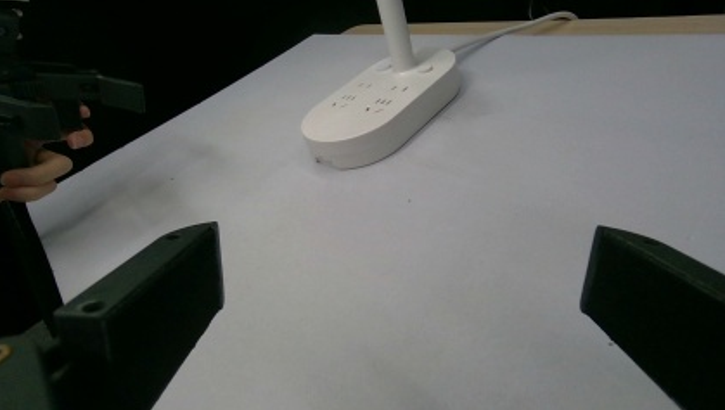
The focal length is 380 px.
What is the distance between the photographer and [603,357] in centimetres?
15.9

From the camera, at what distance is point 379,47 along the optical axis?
532 millimetres

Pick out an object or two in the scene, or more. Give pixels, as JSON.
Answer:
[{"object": "white cable", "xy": [516, 28]}]

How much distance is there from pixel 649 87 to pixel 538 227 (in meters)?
0.164

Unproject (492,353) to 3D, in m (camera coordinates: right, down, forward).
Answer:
(0.060, 0.069, 0.174)

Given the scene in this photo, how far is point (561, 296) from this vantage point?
184mm

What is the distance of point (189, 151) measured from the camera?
47.1 centimetres

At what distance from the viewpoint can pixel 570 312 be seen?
0.177 metres

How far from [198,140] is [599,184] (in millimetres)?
449

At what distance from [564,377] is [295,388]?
127mm

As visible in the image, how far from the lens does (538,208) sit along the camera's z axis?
0.229 metres

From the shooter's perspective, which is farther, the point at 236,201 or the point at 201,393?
the point at 236,201

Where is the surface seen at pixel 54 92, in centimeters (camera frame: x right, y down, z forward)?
(-25.9, -9.5, 31.5)

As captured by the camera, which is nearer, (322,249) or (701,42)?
(322,249)

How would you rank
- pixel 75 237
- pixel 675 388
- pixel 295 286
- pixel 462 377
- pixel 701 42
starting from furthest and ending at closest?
pixel 75 237
pixel 701 42
pixel 295 286
pixel 462 377
pixel 675 388

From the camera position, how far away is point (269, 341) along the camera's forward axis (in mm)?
219

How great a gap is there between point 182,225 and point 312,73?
0.991 feet

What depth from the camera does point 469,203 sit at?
250mm
